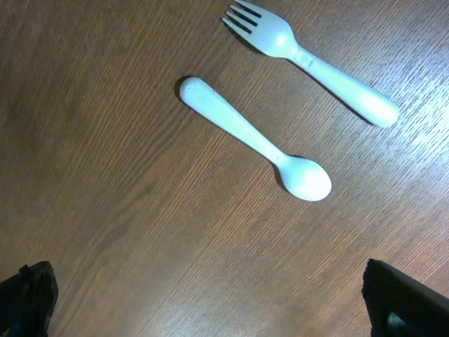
[request] In this image, how far are the gripper's fingertips from the white utensil at 305,178 (centimetres)? No need to be exact. Reply in plain English.
[reply] The fingertips are 19 cm from the white utensil at 305,178.
[request] What depth does the camera see the fork at 266,31 at (centimetres)? No need to be exact. Reply in plain English.
[reply] Roughly 22 cm from the viewpoint.
[request] Exercise: find the lateral displacement from the fingertips to the fork at 266,31. Answer in centimetres. No need to be exact. Reply in plain English.
[reply] From here, 4 cm right.
